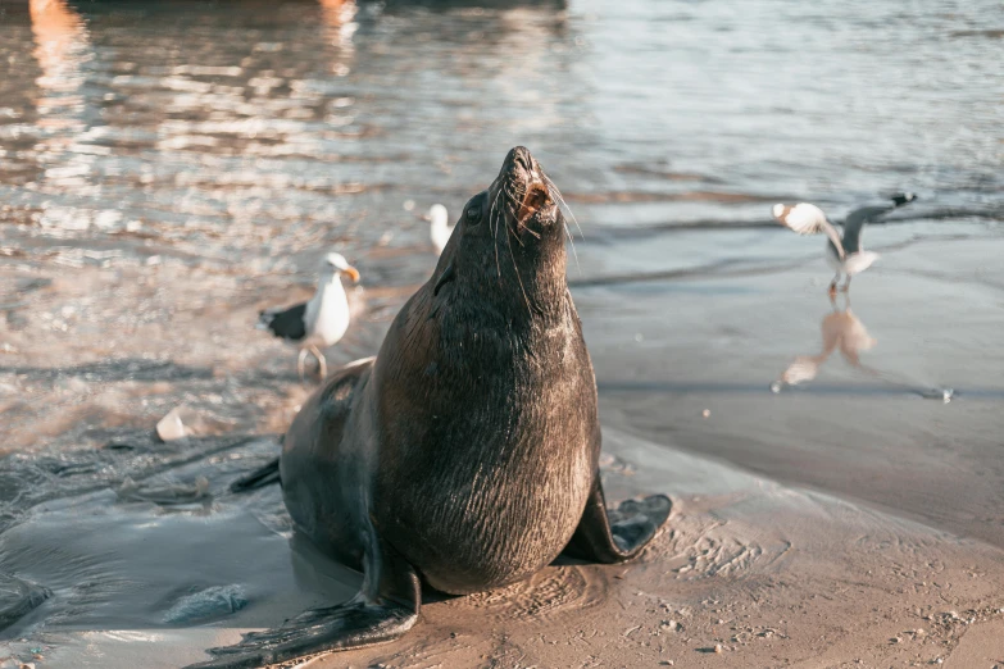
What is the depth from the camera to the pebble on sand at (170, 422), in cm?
601.6
